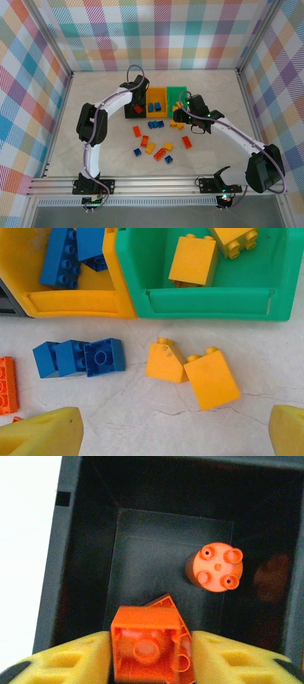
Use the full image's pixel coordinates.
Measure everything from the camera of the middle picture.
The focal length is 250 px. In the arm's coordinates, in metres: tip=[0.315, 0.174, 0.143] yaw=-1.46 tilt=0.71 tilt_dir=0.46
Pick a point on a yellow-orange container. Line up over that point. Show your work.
Yellow-orange container: at (73, 303)
Where the gripper would land: (211, 397)
Error right in the image ≈ -0.119 m
Error up in the image ≈ 0.081 m
Image right, in the arm's axes = (cos(yaw), sin(yaw)) = (cos(-1.46), sin(-1.46)) = (0.111, -0.994)
Image up, in the arm's axes = (-sin(yaw), cos(yaw)) = (0.994, 0.111)
Move = error right × image right + error up × image up = -0.119 × (0.111, -0.994) + 0.081 × (0.994, 0.111) = (0.067, 0.127) m
Goal = tip + move = (0.315, 0.174) + (0.067, 0.127) = (0.382, 0.301) m
Length of the move = √(0.067² + 0.127²) = 0.144 m
Already lined up (within 0.02 m)? 0.144 ≥ 0.02, so no
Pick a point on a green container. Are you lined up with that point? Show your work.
Green container: at (211, 303)
Where the gripper would land: (211, 397)
Error right in the image ≈ 0.005 m
Error up in the image ≈ 0.070 m
Image right, in the arm's axes = (cos(yaw), sin(yaw)) = (cos(-1.46), sin(-1.46)) = (0.111, -0.994)
Image up, in the arm's axes = (-sin(yaw), cos(yaw)) = (0.994, 0.111)
Move = error right × image right + error up × image up = 0.005 × (0.111, -0.994) + 0.070 × (0.994, 0.111) = (0.070, 0.003) m
Goal = tip + move = (0.315, 0.174) + (0.070, 0.003) = (0.385, 0.177) m
Length of the move = √(0.070² + 0.003²) = 0.070 m
Lined up (within 0.02 m)? 0.070 ≥ 0.02, so no
